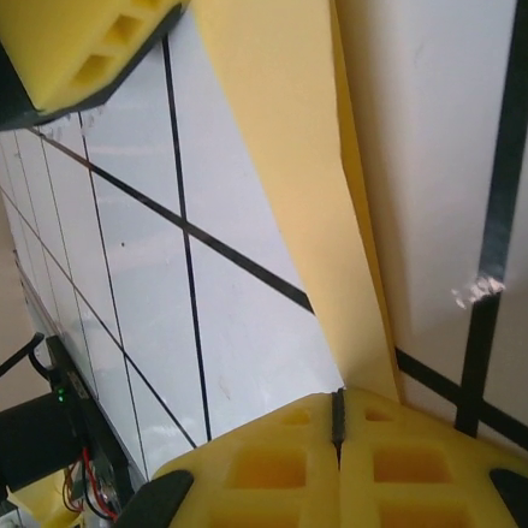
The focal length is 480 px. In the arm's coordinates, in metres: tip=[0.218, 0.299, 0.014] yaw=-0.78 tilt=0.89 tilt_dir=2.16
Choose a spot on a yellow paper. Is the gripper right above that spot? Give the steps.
Yellow paper: pixel (264, 7)
Where the gripper would land: (359, 408)
Gap right in the picture ≈ -0.019 m
Gap up in the picture ≈ 0.076 m
Picture right, in the arm's axes = (cos(yaw), sin(yaw)) = (cos(-0.78), sin(-0.78)) = (0.711, -0.703)
Picture up, in the arm's axes = (-sin(yaw), cos(yaw)) = (0.703, 0.711)
Move = gap right × picture right + gap up × picture up = -0.019 × (0.711, -0.703) + 0.076 × (0.703, 0.711) = (0.040, 0.067) m
New position = tip + move = (0.218, 0.299) + (0.040, 0.067) = (0.258, 0.366) m
Distance to move = √(0.040² + 0.067²) = 0.078 m
Lined up (within 0.02 m)? 0.078 ≥ 0.02, so no
